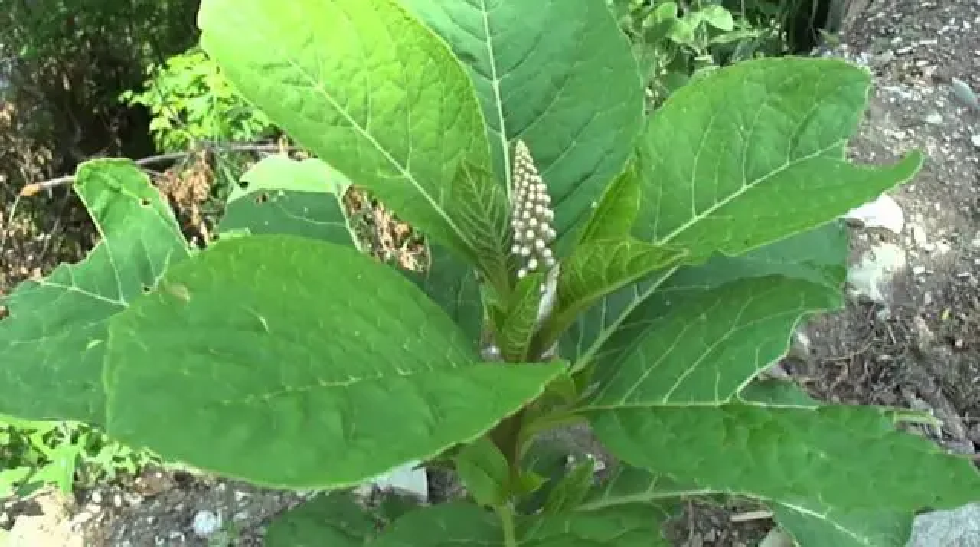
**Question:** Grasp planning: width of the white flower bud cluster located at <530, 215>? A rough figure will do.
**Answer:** 16 mm wide.

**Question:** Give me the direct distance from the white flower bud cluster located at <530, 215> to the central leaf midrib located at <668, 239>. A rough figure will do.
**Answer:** ~63 mm

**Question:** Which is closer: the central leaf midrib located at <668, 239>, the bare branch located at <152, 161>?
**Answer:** Pretty sure it's the central leaf midrib.

